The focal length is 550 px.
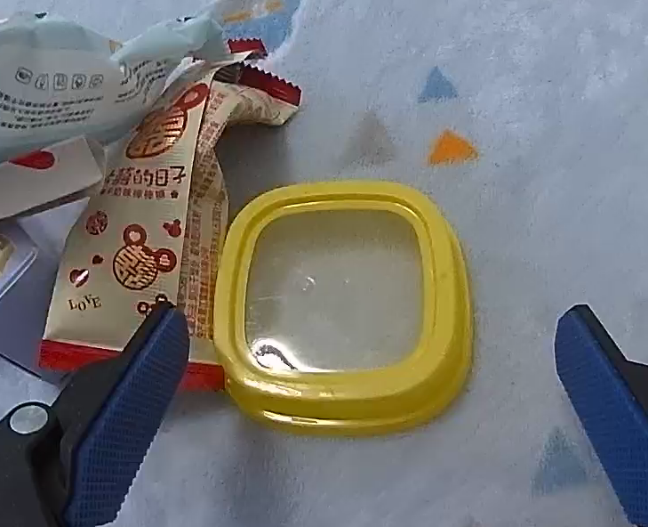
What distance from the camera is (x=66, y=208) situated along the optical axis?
0.18m

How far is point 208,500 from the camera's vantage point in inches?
5.28

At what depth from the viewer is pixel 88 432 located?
0.08 m

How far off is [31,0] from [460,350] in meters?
0.30

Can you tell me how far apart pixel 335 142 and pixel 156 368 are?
10.3cm

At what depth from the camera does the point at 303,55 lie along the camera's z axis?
7.89 inches

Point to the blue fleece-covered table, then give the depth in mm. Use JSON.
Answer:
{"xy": [551, 15], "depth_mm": 190}

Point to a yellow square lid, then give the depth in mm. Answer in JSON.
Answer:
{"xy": [444, 273], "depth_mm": 138}

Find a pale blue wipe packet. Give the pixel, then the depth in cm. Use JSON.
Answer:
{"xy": [44, 95], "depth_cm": 11.7}

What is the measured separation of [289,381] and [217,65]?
0.319 feet

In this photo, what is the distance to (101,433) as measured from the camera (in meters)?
0.08

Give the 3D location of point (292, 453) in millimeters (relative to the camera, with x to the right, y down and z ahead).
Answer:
(-9, 50, 136)

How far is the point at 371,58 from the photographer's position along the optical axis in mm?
194

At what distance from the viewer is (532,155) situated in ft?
0.54

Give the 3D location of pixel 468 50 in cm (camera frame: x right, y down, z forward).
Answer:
(5.4, -7.9, 18.8)

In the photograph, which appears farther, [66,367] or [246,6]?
[246,6]

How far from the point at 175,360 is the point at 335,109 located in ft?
0.36

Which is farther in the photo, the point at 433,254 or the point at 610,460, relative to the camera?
the point at 433,254

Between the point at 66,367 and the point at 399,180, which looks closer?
the point at 66,367

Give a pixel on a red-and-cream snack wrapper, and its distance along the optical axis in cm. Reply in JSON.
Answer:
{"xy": [160, 229], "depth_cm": 13.8}

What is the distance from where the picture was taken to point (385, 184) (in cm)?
15.3
